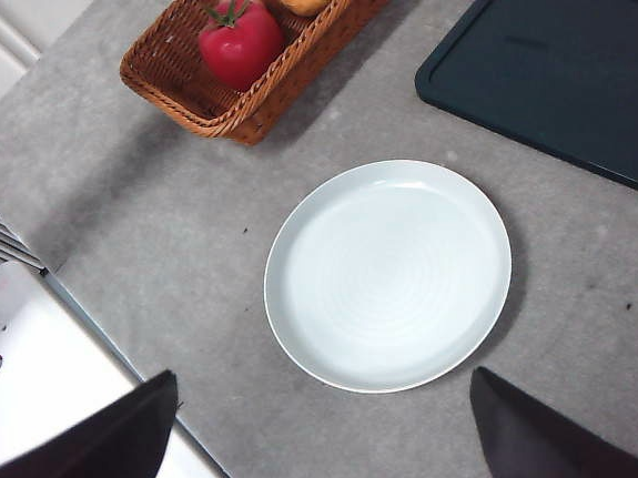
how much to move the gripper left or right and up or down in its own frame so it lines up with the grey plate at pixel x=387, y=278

0.048 meters right and 0.075 meters down.

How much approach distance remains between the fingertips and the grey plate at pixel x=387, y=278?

Around 0.246 meters.

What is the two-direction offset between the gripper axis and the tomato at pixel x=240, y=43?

0.076 meters left and 0.094 meters up.

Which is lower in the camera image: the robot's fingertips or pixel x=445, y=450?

Pixel x=445, y=450.

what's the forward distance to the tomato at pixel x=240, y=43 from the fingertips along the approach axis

Around 0.397 meters.

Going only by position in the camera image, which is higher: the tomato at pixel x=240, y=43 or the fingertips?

The tomato at pixel x=240, y=43.

